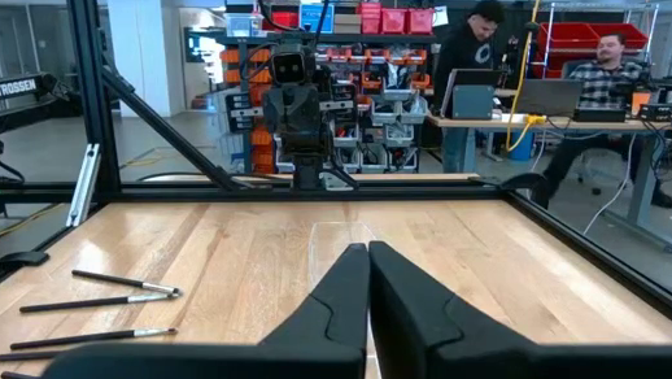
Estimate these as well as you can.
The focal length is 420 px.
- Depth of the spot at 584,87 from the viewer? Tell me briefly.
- 2.58 metres, roughly.
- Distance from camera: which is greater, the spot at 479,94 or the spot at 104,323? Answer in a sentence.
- The spot at 479,94 lies farther out.
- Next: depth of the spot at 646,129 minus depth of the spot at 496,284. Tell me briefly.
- About 1.74 metres further away.
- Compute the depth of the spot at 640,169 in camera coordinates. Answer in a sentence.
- It's about 2.65 metres away.
